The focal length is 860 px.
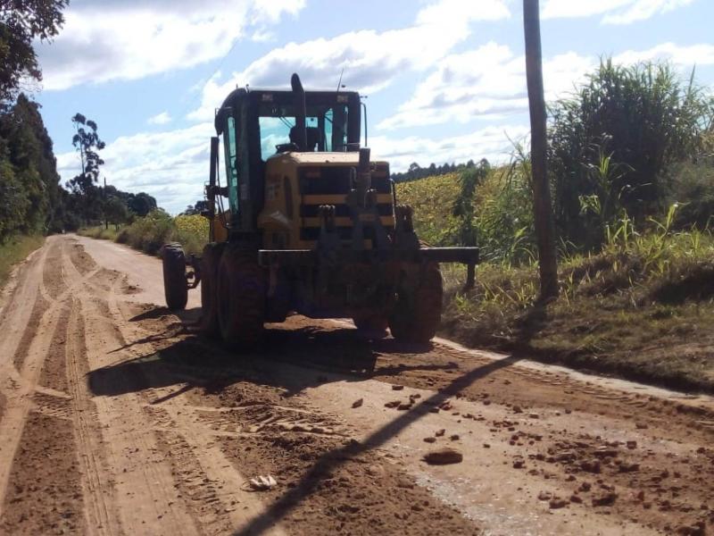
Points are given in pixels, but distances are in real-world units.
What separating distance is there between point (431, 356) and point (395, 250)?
4.09ft

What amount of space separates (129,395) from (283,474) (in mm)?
3271

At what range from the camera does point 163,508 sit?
16.7 feet

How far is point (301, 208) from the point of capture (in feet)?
31.8

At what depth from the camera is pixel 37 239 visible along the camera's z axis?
57062 millimetres

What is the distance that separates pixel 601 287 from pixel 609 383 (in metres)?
3.16

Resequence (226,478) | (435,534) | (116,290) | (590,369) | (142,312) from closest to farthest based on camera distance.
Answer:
1. (435,534)
2. (226,478)
3. (590,369)
4. (142,312)
5. (116,290)

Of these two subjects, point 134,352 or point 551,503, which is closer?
point 551,503

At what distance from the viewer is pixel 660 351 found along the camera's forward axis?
8.22 metres

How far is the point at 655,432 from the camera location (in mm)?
5969

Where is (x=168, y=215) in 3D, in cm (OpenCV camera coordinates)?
(-834, -231, 3806)

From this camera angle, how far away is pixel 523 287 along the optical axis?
464 inches

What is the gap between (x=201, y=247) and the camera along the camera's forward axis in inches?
1130

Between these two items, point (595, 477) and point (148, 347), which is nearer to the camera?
point (595, 477)

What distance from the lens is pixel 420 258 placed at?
372 inches

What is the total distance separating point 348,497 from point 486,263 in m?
10.4

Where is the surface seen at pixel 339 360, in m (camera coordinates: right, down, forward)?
(-0.19, 1.01, 9.41)

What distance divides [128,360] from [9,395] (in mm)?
1725

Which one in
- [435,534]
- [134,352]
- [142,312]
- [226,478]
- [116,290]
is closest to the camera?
[435,534]

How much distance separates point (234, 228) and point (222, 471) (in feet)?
20.9

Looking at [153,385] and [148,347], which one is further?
[148,347]

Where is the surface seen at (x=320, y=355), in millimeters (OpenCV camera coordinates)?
(-411, 999, 9789)

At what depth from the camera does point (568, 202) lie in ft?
50.4
